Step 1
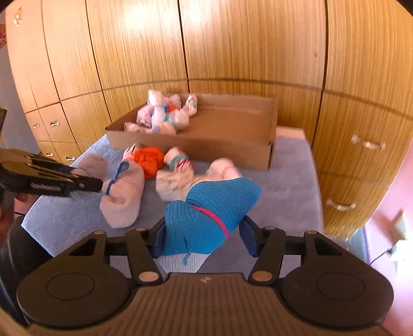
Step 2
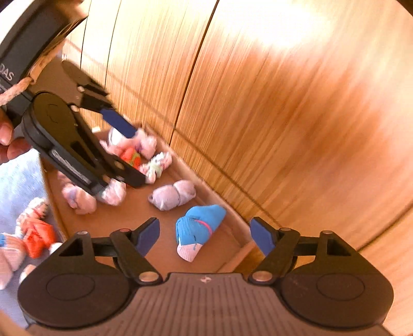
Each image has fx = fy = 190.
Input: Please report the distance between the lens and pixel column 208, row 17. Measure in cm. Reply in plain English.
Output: That's 23.2 centimeters.
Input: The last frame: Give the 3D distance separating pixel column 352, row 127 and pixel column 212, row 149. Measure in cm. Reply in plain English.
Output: Estimated: 23.0 centimeters.
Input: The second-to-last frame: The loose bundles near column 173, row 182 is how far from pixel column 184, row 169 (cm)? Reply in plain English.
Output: Approximately 2.7 centimeters.
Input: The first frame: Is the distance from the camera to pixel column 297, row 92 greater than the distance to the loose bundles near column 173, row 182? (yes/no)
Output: Yes
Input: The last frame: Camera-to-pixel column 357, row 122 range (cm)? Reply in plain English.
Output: Estimated at 16.5 centimeters.
